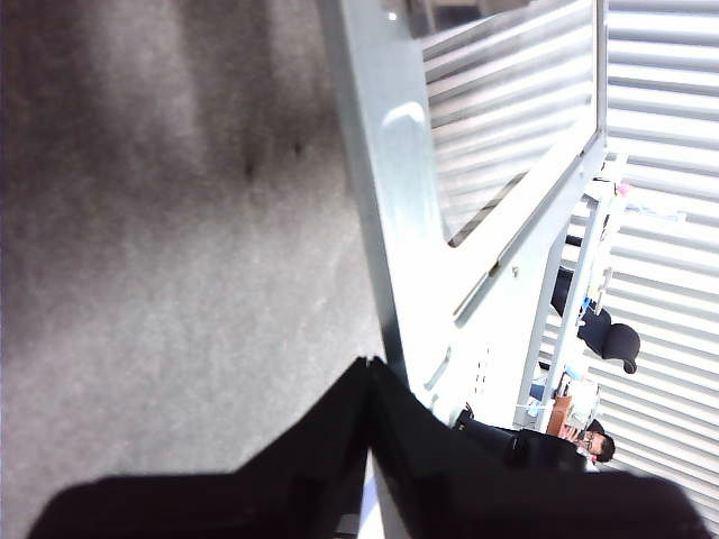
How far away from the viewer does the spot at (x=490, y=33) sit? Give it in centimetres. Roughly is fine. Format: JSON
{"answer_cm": 23}
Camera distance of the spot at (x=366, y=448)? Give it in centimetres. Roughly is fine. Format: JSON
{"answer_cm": 11}
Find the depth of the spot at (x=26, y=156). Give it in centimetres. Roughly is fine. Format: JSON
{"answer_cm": 10}
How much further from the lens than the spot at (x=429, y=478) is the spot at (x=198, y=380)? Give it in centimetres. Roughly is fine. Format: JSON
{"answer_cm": 10}
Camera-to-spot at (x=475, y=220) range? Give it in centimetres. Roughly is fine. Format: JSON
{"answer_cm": 23}
